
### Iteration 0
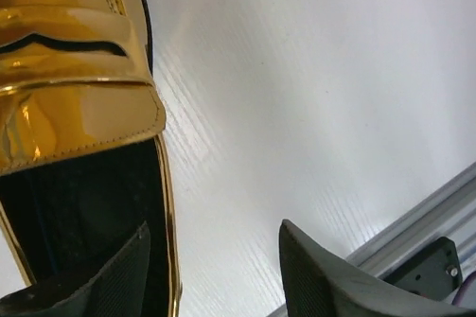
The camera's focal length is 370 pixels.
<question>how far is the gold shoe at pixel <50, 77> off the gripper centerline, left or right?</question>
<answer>left 5.4 centimetres</answer>

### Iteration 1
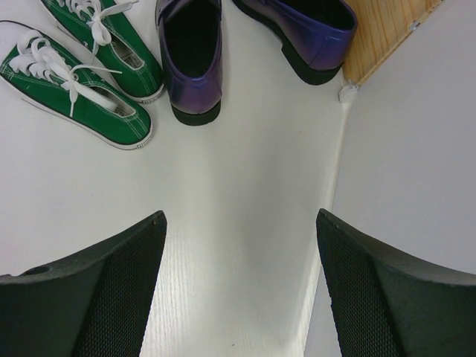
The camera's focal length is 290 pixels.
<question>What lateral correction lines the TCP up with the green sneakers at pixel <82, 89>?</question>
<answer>left 19.3 centimetres</answer>
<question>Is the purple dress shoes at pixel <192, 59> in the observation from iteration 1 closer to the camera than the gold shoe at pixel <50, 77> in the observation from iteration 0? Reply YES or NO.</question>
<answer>NO</answer>
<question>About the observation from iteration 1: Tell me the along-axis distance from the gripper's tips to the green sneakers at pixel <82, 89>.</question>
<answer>approximately 22.8 centimetres</answer>
